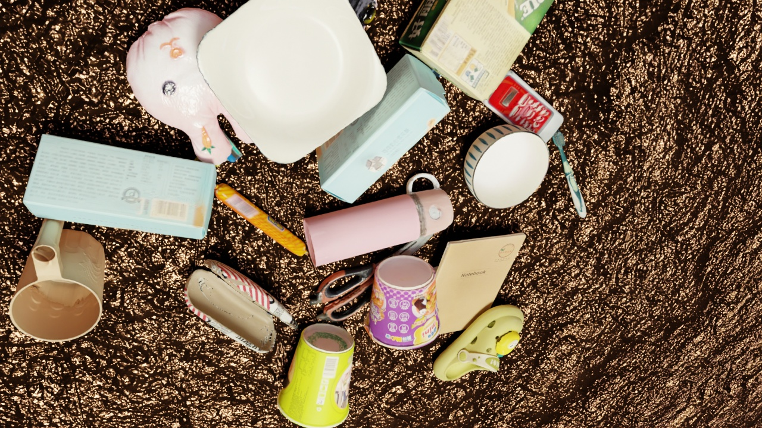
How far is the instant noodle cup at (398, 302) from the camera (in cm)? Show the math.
Edges: (402, 255), (402, 349)
Physical size ≈ 13.4 cm
Size in the image = 349 - 255 = 94 px
Focal length ≈ 550 px
Depth = focal length * physical size / size in the image = 550 * 13.4 / 94 = 78.4 cm
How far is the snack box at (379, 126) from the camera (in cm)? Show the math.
Edges: (321, 187), (434, 73)
Physical size ≈ 18.7 cm
Size in the image = sqrt((434 - 321)^2 + (187 - 73)^2) = 161 px
Depth = focal length * physical size / size in the image = 550 * 18.7 / 161 = 63.9 cm
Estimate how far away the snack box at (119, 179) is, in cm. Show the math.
Edges: (30, 172), (212, 204)
Physical size ≈ 19.5 cm
Size in the image = sqrt((212 - 30)^2 + (204 - 172)^2) = 185 px
Depth = focal length * physical size / size in the image = 550 * 19.5 / 185 = 58.0 cm
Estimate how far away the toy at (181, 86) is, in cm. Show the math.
Edges: (177, 9), (216, 165)
Physical size ≈ 16.9 cm
Size in the image = sqrt((216 - 177)^2 + (165 - 9)^2) = 161 px
Depth = focal length * physical size / size in the image = 550 * 16.9 / 161 = 57.7 cm
